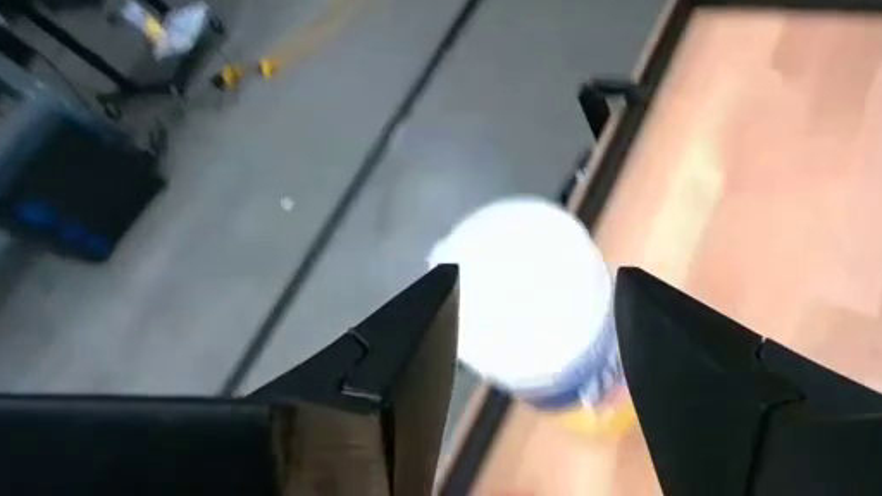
From the camera's perspective on the wrist, up or down to point at the white tub at <521, 298>? Answer: down
For this image, determine the depth of the white tub at <521, 298>. Answer: roughly 12.2 inches
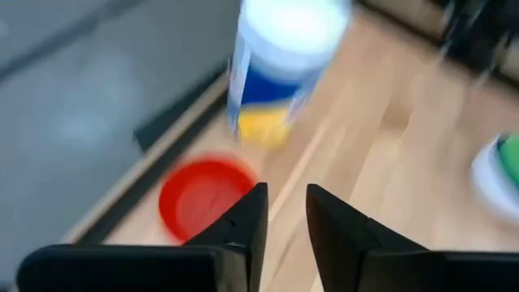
From the camera's perspective on the wrist, up or down to point at the red bowl at <203, 199>? Answer: down
For this image, determine the depth of the red bowl at <203, 199>. Answer: roughly 13.9 inches
